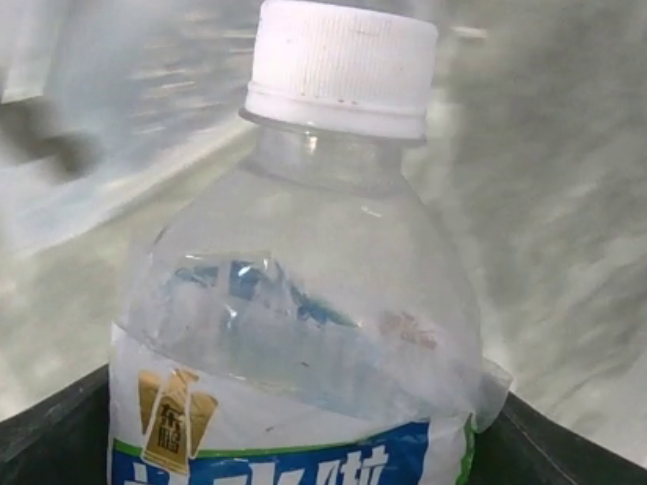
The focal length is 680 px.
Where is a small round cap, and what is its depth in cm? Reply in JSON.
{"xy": [344, 60], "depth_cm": 10.5}
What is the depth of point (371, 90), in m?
0.11
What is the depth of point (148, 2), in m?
0.25
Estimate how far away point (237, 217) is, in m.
0.11
